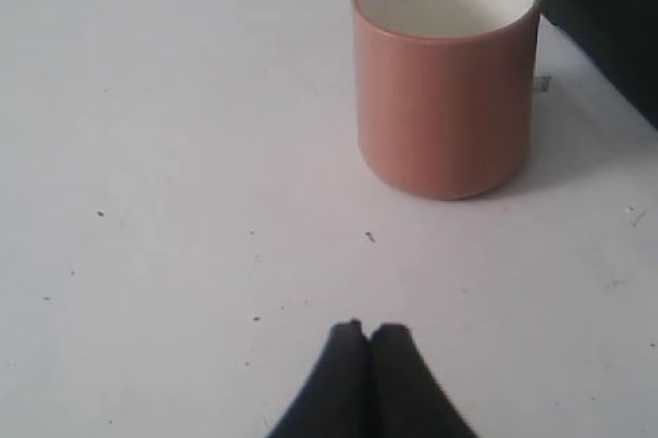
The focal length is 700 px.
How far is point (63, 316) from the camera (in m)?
0.29
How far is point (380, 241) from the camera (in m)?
0.31
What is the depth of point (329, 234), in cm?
31.7
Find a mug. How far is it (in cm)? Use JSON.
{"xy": [443, 17], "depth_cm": 34.7}
